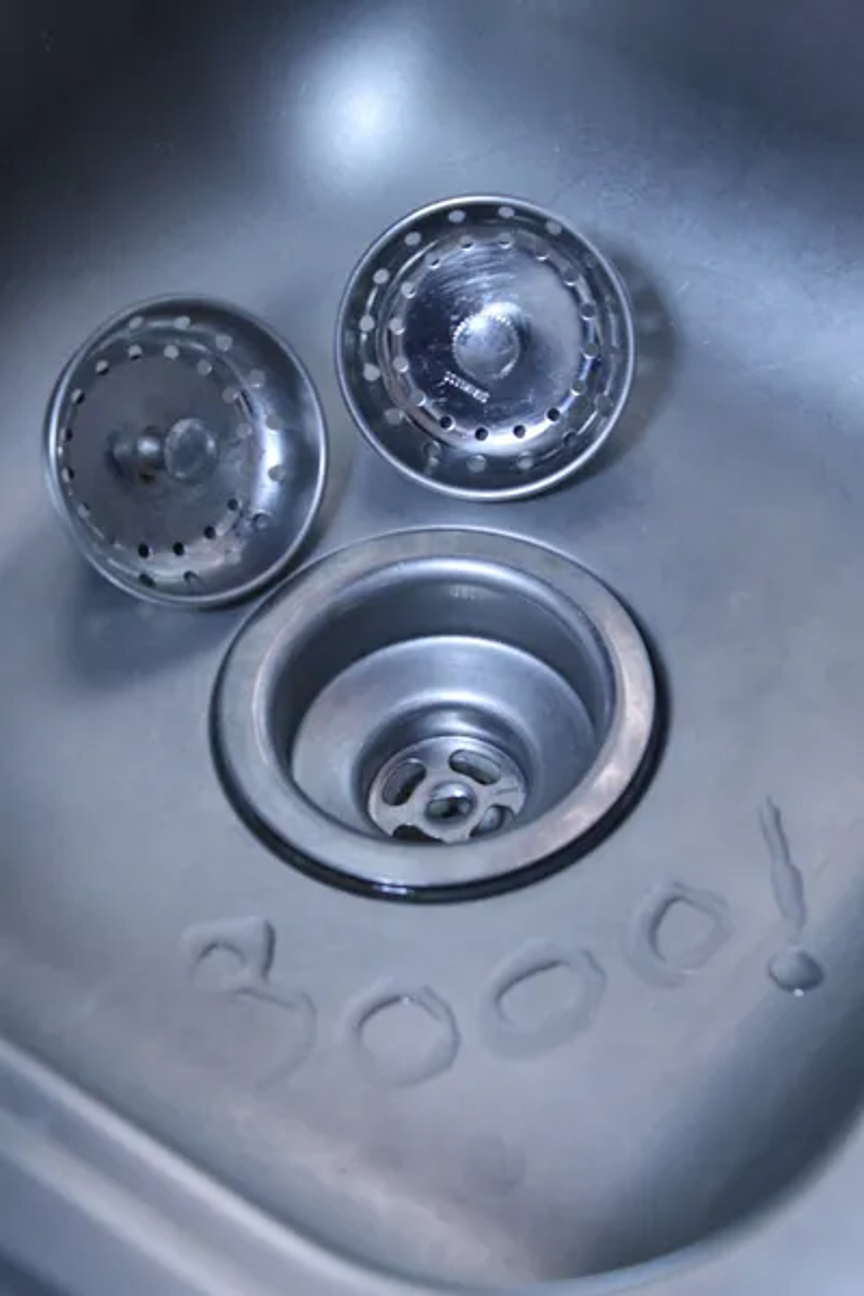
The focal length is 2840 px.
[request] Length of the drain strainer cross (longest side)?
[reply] I'd put the drain strainer cross at 4.1 cm.
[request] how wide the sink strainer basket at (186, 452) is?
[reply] About 8.3 cm, judging by the image.
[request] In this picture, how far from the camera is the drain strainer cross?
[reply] 75.5 cm from the camera.
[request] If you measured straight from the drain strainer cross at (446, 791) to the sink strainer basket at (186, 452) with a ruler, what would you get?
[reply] 11.4 cm
